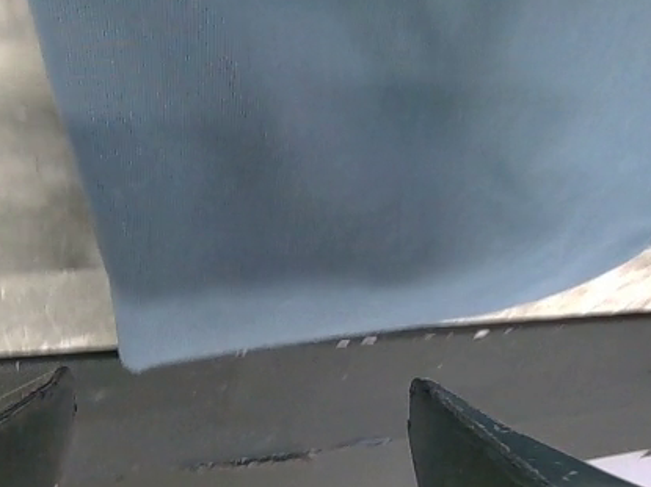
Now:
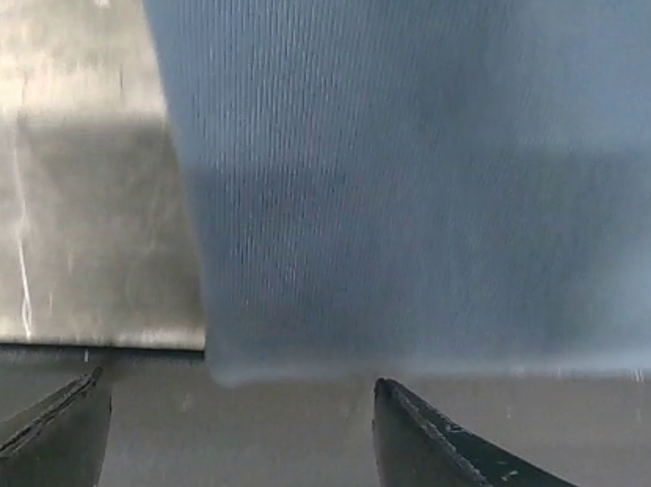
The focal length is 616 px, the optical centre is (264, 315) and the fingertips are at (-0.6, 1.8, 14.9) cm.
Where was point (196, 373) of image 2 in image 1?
[105, 368]
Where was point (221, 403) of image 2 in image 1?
[127, 391]
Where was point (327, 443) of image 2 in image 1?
[213, 415]
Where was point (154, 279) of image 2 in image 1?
[67, 299]
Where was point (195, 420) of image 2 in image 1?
[107, 408]
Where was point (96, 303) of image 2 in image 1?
[23, 321]
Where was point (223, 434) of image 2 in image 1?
[130, 418]
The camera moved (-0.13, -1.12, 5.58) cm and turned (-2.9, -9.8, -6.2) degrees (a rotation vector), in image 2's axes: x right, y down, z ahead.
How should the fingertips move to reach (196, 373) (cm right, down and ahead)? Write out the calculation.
Match in image 1: (105, 368)
Lens distortion: small
With the camera's turn undone = (105, 368) rotated by (2.9, 9.8, 6.2) degrees = (211, 324)
Parallax in y = 324 - 373 = -49 px
Pixels from centre = 324 - 315 = 9 px
Depth = (focal length * move down - pixels from centre * move ahead) / parallax = (616 * (-1.12) - 9 * 5.58) / (-49) = (-689.92 - 50.22) / (-49) = -740.14 / (-49) = 15.1 cm
Right of the camera = (x - centre x) * depth / focal length = (196 - 264) * 15.1 / 616 = -1.7 cm
Down from the camera = (y - centre y) * depth / focal length = (373 - 315) * 15.1 / 616 = 1.4 cm
From the fingertips = (right, down, depth) - fingertips = (-1.7, 1.4, 15.1) - (-0.6, 1.8, 14.9) = (-1.1, -0.4, 0.2) cm
Between the fingers? yes
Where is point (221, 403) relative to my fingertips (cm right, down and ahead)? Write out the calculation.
Match in image 1: (127, 391)
Lens distortion: small
With the camera's turn undone = (127, 391) rotated by (2.9, 9.8, 6.2) degrees = (229, 349)
Parallax in y = 349 - 403 = -54 px
Pixels from centre = 349 - 315 = 34 px
Depth = (focal length * move down - pixels from centre * move ahead) / parallax = (616 * (-1.12) - 34 * 5.58) / (-54) = (-689.92 - 189.72) / (-54) = -879.64 / (-54) = 16.3 cm
Right of the camera = (x - centre x) * depth / focal length = (221 - 264) * 16.3 / 616 = -1.1 cm
Down from the camera = (y - centre y) * depth / focal length = (403 - 315) * 16.3 / 616 = 2.3 cm
From the fingertips = (right, down, depth) - fingertips = (-1.1, 2.3, 16.3) - (-0.6, 1.8, 14.9) = (-0.5, 0.5, 1.4) cm
Between the fingers? maybe
